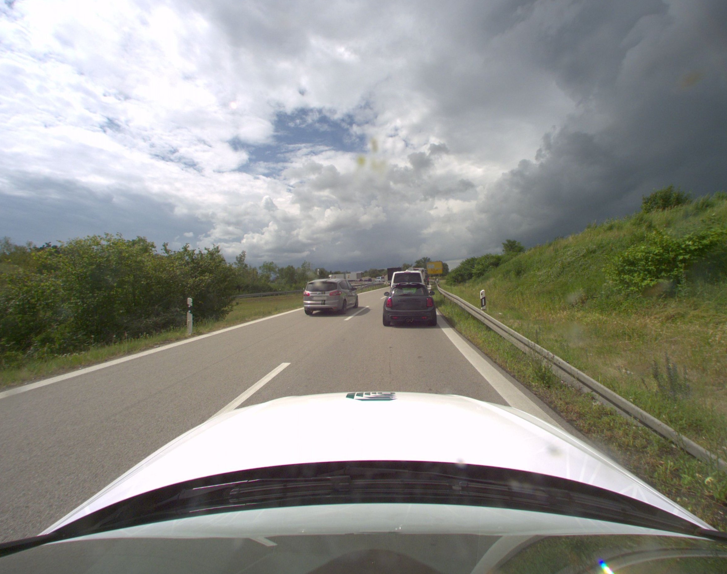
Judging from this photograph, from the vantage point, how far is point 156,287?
1403 cm

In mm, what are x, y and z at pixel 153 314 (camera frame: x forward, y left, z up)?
(16052, 11070, -1420)

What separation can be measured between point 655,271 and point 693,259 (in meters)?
0.97

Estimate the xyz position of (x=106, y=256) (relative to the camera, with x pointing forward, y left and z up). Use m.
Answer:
(12.48, 10.58, 1.23)

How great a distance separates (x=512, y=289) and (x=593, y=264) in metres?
5.49

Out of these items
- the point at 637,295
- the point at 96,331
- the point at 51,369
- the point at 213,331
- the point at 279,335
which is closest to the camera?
the point at 51,369

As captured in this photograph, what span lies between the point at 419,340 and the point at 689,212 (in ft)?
68.7

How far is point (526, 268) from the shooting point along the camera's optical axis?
23.1 meters

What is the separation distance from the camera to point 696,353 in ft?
16.0

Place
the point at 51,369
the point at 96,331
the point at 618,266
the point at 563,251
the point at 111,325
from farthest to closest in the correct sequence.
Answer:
the point at 563,251, the point at 111,325, the point at 96,331, the point at 618,266, the point at 51,369

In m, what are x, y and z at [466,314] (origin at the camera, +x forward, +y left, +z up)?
(11.13, -3.82, -0.99)

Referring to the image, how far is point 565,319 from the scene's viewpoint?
30.7 feet

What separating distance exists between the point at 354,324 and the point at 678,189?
4144cm

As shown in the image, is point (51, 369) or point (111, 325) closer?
point (51, 369)

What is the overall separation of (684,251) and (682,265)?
0.50 meters

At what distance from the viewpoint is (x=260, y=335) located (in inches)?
344

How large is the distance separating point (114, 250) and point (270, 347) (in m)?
9.60

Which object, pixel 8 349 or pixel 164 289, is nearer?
pixel 8 349

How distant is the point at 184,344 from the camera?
776cm

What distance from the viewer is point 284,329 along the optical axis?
383 inches

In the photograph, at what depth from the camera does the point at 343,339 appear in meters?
7.78

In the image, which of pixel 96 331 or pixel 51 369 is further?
pixel 96 331

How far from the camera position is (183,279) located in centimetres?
1499
